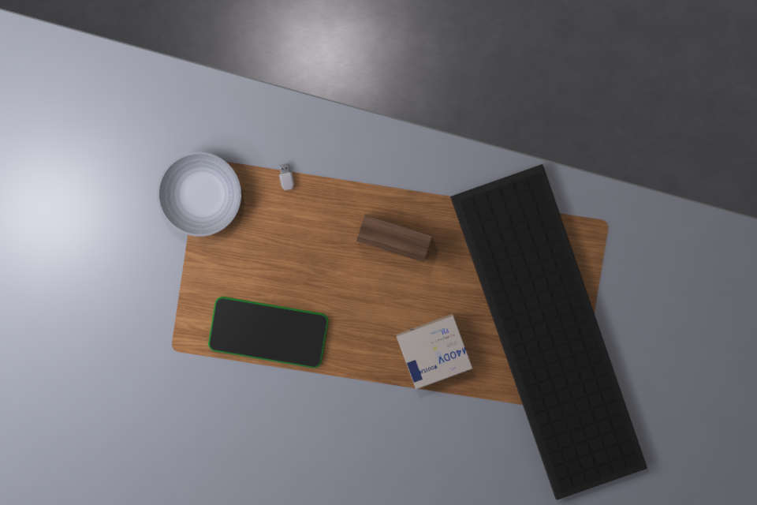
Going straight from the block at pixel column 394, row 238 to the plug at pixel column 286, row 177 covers 0.6 feet.
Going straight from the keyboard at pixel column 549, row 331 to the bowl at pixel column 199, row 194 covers 1.7 feet.
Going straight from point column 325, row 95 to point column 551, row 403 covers 3.0 feet.
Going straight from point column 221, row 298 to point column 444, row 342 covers 1.0 feet.
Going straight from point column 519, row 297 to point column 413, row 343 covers 0.5 feet.
